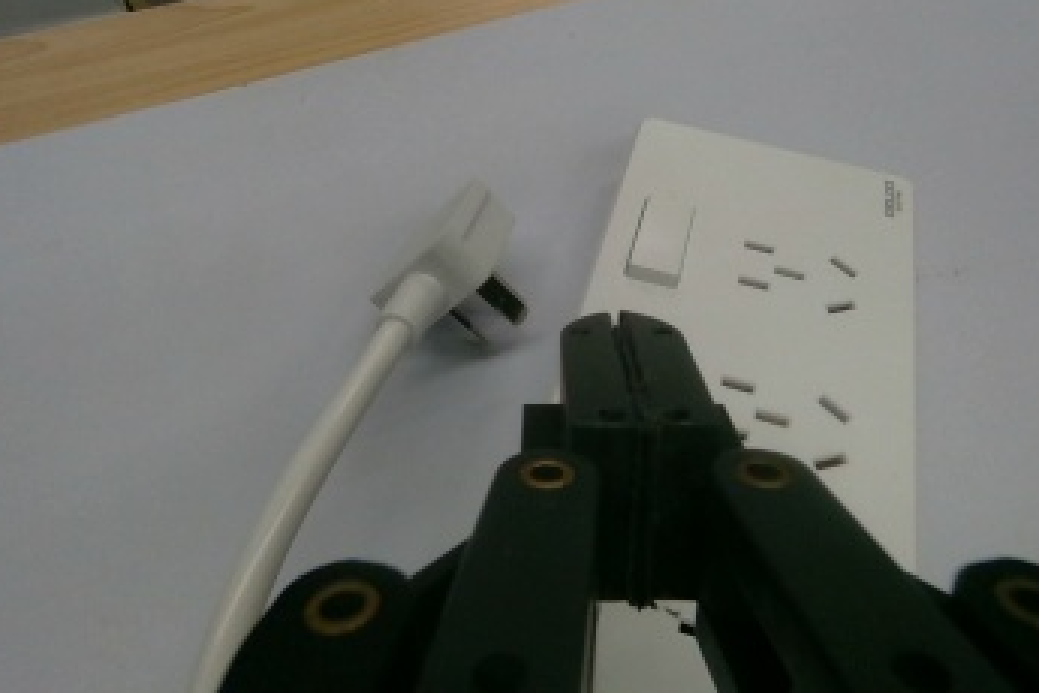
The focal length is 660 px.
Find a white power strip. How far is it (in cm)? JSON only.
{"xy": [757, 236], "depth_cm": 18.2}
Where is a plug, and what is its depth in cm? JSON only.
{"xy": [444, 269], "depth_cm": 15.9}
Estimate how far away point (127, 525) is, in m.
0.159
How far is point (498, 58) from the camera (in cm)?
25.5
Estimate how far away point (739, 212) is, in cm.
18.7
